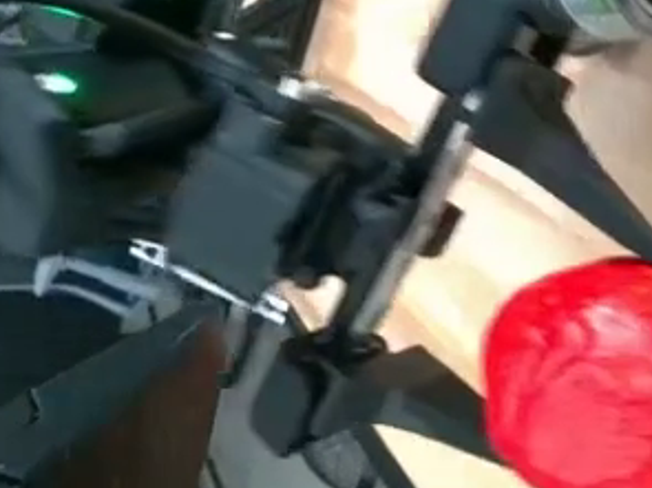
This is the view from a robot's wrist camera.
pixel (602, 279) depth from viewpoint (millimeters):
215
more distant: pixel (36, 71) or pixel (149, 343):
pixel (36, 71)
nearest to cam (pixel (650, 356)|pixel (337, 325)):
pixel (650, 356)
